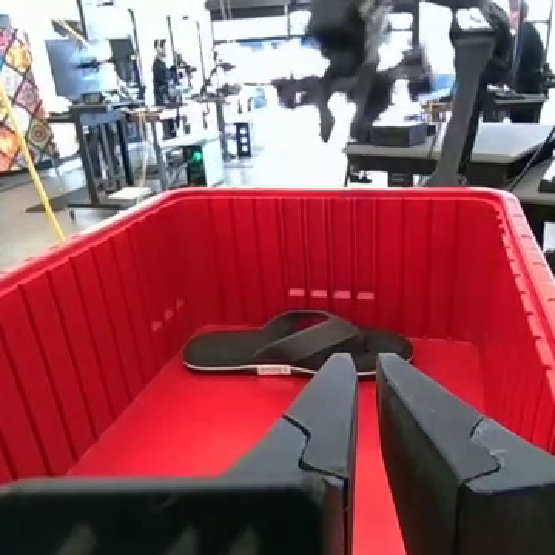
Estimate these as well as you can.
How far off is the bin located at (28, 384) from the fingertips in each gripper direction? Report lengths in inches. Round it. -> Approximately 10 inches to the left, 7 inches down and 10 inches forward.
